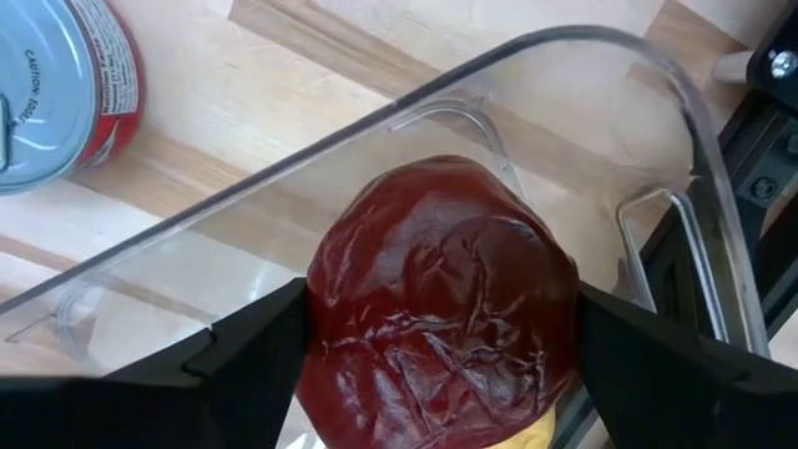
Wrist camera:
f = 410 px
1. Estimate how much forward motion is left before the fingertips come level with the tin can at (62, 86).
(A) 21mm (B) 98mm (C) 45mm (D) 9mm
(C)
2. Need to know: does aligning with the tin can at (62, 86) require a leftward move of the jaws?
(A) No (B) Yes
(B)
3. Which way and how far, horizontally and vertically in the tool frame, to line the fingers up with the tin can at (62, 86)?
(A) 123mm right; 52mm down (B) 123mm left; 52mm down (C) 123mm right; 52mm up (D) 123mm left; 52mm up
(D)
